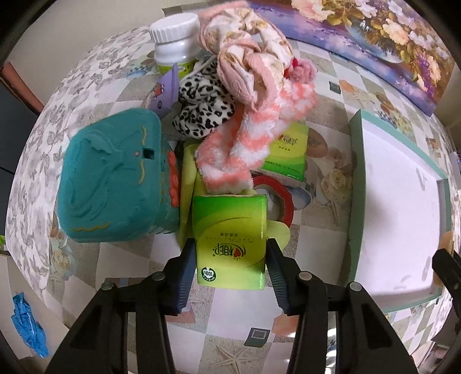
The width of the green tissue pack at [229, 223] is 1.8 inches.
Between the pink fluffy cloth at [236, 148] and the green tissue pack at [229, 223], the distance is 1.8 inches.
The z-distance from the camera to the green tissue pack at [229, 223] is 4.2 inches.
